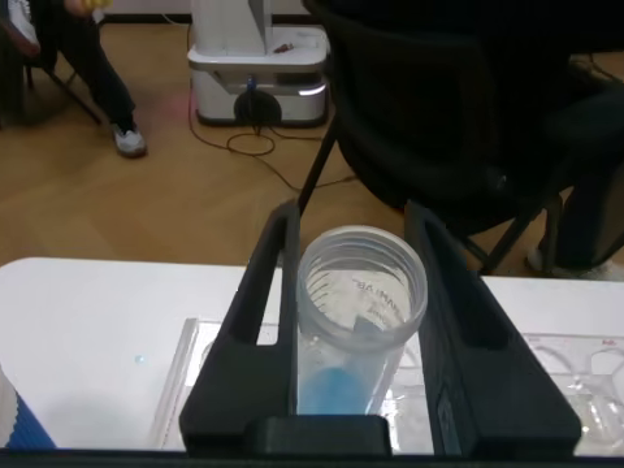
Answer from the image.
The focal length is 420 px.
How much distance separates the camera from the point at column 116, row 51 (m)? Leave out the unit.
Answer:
2.462
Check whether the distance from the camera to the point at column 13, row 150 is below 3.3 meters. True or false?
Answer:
true
